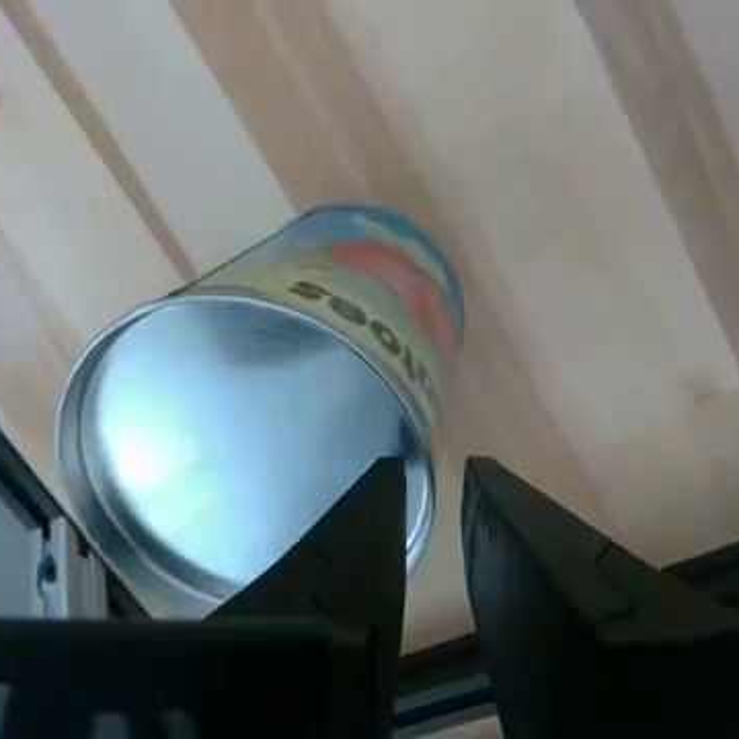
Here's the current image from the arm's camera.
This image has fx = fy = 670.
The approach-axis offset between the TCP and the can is 1.5 cm.
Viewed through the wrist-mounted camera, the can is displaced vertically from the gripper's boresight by 1.2 cm up.
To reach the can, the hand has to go left.
